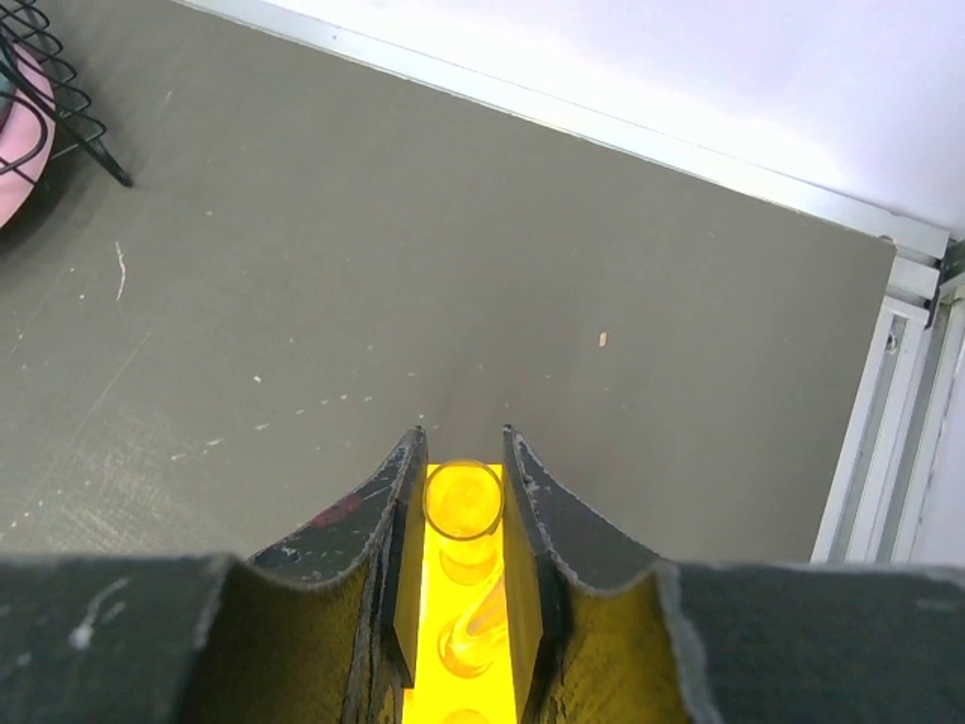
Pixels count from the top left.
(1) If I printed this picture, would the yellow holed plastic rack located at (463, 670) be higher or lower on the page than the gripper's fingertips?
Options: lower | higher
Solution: lower
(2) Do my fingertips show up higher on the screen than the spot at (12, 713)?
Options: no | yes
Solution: yes
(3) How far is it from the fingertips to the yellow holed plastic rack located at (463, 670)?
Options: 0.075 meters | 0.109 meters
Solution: 0.109 meters
